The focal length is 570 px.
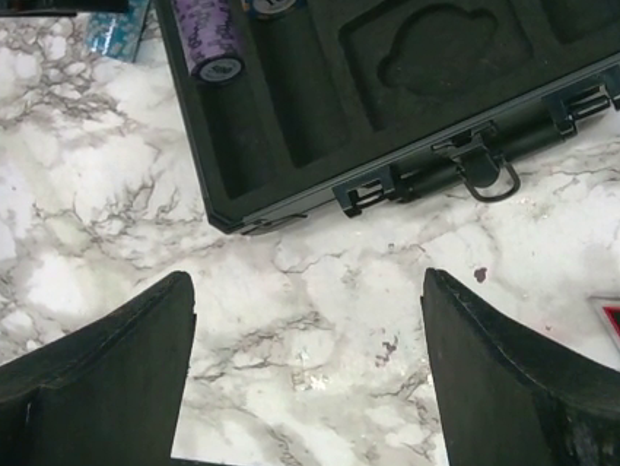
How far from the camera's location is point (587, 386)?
0.238 feet

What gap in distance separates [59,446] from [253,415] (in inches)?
14.86

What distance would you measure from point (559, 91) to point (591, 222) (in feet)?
0.307

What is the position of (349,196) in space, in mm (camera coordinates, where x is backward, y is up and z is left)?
(-325, 21, -23)

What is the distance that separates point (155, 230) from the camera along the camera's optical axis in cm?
47.3

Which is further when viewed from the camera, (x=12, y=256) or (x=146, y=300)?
(x=12, y=256)

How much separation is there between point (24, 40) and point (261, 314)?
0.354m

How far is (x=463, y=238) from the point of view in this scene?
1.174 ft

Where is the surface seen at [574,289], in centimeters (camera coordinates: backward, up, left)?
(-33.0, -3.3, -15.5)

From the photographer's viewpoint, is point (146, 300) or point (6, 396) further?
point (146, 300)

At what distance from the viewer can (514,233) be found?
0.343m

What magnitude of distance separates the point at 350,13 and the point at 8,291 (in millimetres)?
437

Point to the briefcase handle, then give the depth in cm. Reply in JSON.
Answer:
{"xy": [489, 167], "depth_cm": 30.6}

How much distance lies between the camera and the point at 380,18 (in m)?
0.321

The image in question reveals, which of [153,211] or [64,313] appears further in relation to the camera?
[64,313]

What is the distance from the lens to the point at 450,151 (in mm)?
294

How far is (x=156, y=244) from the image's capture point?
47.3 centimetres

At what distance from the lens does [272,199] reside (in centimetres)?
34.3
